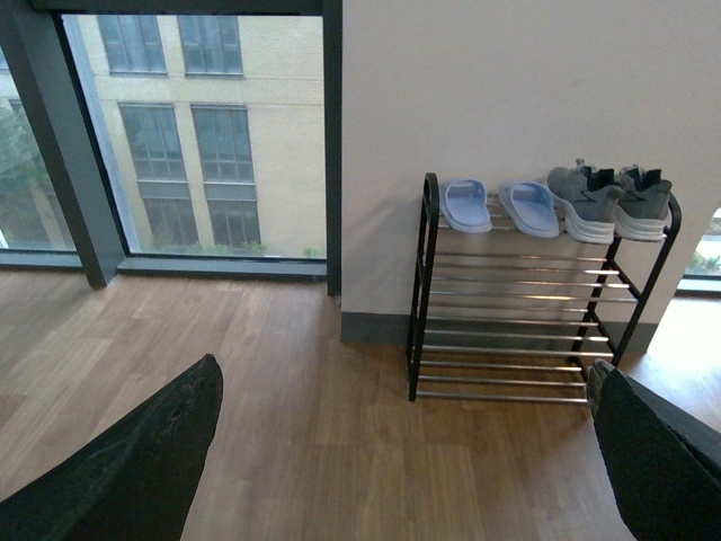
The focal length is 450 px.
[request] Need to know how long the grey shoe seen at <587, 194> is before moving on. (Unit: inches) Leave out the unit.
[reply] 6.3
